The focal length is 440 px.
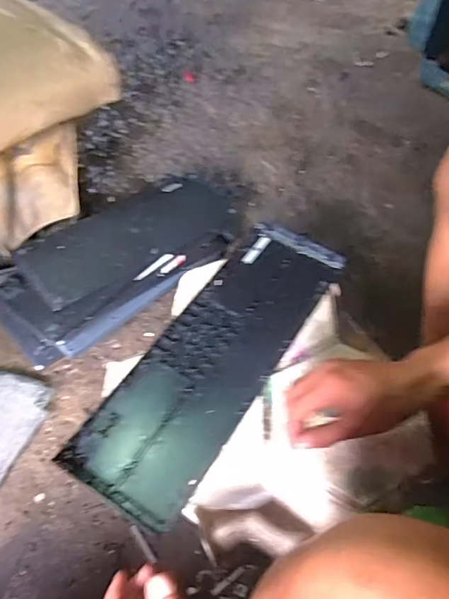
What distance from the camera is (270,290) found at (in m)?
0.631

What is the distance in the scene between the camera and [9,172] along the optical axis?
0.828 m

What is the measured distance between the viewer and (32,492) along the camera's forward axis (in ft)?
2.123

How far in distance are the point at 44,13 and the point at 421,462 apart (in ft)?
3.042

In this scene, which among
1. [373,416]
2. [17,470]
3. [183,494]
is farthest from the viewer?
[17,470]

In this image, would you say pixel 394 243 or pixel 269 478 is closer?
pixel 269 478

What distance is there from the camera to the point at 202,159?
126.3 centimetres

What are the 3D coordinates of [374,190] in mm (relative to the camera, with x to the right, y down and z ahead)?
(381, -259, 1222)

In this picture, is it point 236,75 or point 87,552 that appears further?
point 236,75

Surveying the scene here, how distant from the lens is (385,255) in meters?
1.077

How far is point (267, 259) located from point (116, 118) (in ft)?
2.986

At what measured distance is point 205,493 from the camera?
0.460 m

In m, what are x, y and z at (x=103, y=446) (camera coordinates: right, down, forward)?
(-0.135, 0.167, 0.463)

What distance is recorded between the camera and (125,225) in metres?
0.838

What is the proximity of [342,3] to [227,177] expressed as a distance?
108.1cm

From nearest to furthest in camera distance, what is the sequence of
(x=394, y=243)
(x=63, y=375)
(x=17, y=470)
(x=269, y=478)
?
(x=269, y=478) → (x=17, y=470) → (x=63, y=375) → (x=394, y=243)

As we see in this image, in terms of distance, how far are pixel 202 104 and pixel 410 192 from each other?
0.664 meters

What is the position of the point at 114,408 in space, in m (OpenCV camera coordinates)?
(-0.128, 0.131, 0.493)

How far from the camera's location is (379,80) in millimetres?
1552

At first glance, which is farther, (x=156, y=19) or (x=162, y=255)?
(x=156, y=19)

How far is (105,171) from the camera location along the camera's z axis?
1.208 metres

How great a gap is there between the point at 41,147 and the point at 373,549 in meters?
0.875

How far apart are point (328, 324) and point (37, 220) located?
65.5 cm
